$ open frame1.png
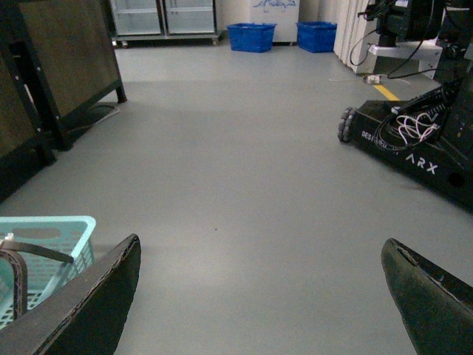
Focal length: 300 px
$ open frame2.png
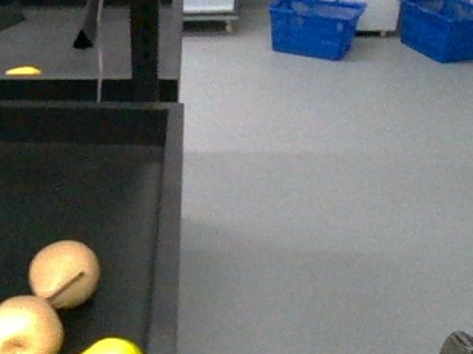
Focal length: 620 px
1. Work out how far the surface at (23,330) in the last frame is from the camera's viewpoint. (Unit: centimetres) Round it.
59cm
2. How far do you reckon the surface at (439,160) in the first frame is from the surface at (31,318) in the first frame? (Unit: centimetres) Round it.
110cm
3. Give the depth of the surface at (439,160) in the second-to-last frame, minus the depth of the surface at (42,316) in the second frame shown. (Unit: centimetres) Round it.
31cm
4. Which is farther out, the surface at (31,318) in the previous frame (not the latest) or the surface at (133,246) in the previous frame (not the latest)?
The surface at (133,246) in the previous frame (not the latest)
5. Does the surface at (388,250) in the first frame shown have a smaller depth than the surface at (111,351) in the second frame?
Yep
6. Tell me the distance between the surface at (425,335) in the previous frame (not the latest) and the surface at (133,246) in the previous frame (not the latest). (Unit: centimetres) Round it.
9cm
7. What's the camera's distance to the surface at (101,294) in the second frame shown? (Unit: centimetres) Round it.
72cm
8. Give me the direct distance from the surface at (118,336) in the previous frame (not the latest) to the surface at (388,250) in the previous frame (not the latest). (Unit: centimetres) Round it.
9cm
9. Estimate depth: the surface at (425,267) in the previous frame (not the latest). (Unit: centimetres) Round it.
8cm
